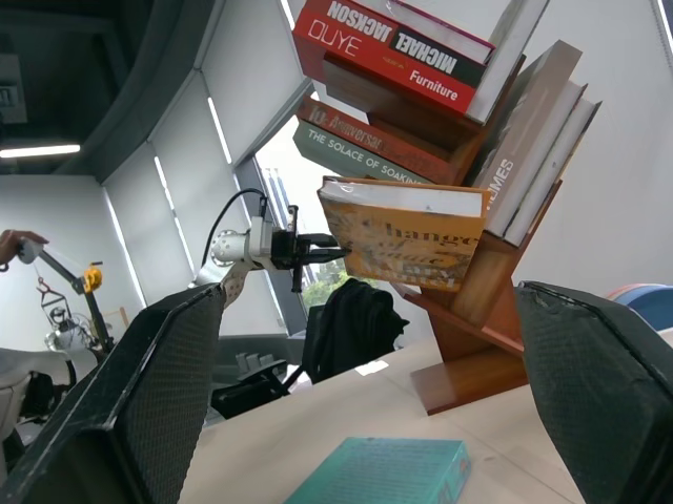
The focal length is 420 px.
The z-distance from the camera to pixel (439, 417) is 57.4 cm.
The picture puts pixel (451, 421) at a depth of 55.3 cm.
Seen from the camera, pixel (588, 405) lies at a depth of 7.2 cm.
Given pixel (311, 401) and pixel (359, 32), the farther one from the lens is pixel (311, 401).
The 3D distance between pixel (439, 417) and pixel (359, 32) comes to 52.1 cm.
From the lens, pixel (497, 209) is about 54.1 cm away.
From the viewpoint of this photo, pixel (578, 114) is 53.3 cm away.
